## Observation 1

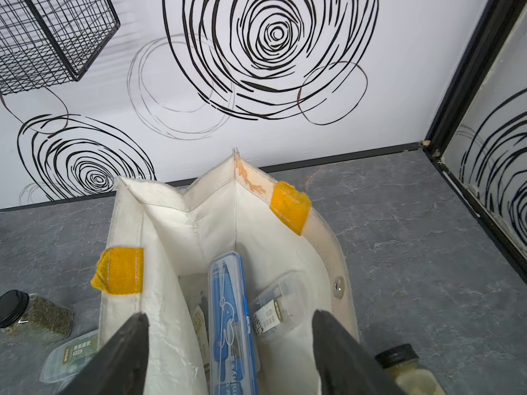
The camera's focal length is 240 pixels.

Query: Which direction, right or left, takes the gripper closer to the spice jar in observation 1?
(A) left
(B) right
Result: A
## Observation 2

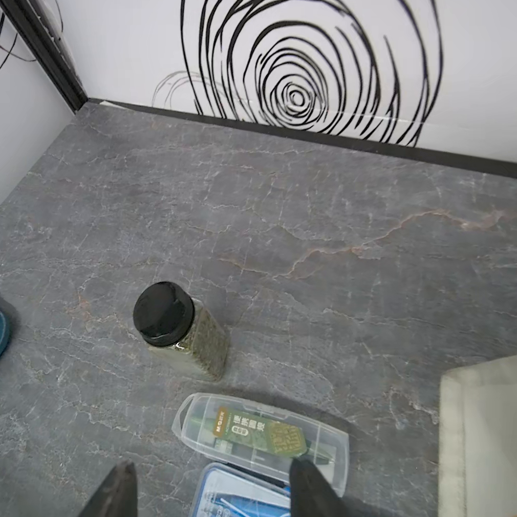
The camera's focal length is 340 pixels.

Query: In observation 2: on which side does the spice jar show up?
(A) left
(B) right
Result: A
